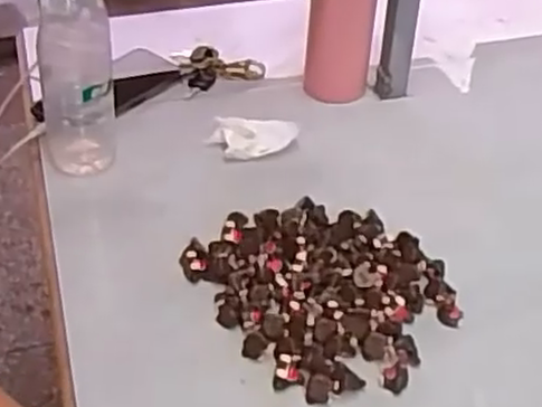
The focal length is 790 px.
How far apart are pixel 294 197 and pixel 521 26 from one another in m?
0.439

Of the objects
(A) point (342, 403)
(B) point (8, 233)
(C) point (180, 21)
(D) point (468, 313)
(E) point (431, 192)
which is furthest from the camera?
(B) point (8, 233)

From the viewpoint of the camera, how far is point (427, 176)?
752 mm

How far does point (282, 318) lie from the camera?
1.991 ft

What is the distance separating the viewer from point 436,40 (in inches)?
37.71

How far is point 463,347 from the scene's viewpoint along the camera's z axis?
617 millimetres

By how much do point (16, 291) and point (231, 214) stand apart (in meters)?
1.051

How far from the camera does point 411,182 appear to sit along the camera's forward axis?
0.743 metres

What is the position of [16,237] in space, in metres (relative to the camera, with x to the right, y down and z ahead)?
(-0.566, 0.076, 1.732)

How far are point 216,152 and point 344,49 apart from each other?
6.95 inches

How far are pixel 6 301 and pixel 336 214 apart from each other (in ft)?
3.559

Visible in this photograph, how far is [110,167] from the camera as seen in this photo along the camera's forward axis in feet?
2.487

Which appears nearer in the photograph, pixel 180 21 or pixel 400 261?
pixel 400 261

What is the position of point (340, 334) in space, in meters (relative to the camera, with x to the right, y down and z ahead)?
(0.051, 0.097, 0.598)

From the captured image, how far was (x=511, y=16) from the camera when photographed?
0.997 meters

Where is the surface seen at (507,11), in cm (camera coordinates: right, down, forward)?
(29.3, -23.8, 100.5)

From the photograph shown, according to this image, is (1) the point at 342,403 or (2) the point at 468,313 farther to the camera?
(2) the point at 468,313

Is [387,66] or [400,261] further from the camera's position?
[387,66]

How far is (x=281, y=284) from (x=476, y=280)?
0.162 metres

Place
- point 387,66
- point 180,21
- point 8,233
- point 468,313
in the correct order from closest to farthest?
point 468,313 → point 387,66 → point 180,21 → point 8,233

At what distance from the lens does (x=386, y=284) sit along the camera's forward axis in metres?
0.643

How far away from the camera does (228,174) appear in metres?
0.747

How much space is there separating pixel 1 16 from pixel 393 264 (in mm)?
2224
